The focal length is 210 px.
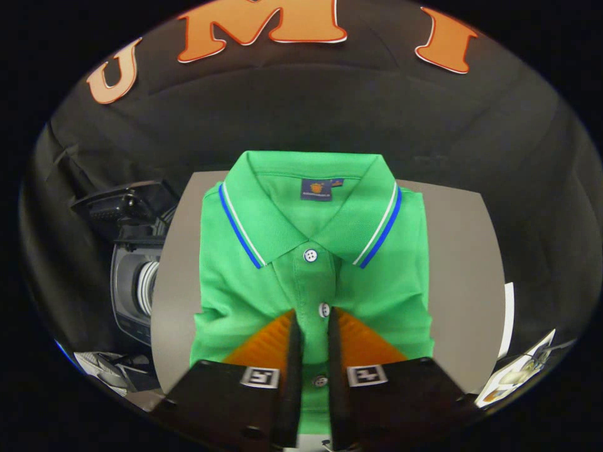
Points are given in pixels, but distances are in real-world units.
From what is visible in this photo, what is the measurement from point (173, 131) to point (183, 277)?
1.848ft

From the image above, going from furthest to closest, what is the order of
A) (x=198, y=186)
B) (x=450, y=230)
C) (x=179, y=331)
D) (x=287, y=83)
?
(x=287, y=83), (x=198, y=186), (x=450, y=230), (x=179, y=331)

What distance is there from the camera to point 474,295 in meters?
0.198

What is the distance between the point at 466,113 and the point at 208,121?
2.471 feet

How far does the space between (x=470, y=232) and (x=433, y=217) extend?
74 mm

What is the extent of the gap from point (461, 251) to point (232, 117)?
0.634 m

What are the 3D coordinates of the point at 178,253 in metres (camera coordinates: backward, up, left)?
(-0.255, -0.043, 0.177)

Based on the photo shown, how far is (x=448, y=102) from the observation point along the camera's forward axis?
1.136 feet

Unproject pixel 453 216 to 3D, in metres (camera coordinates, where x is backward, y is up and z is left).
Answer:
(-0.259, 0.020, -0.235)

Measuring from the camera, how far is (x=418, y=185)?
29.0 centimetres

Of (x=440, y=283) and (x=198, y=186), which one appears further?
(x=198, y=186)

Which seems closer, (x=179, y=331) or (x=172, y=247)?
(x=179, y=331)

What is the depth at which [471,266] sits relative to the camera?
0.219m

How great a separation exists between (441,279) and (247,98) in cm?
60.2

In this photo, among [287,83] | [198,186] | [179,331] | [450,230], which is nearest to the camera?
[179,331]

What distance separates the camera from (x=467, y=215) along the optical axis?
257 mm

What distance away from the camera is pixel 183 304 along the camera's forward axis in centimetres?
22.2

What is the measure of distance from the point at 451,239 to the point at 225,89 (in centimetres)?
61.7

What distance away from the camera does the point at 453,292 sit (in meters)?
0.207

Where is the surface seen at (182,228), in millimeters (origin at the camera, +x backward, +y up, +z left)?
(-273, -2, 179)

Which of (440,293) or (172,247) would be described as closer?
(440,293)

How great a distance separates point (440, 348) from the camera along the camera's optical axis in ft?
0.568

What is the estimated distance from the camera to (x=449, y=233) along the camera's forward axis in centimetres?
24.6
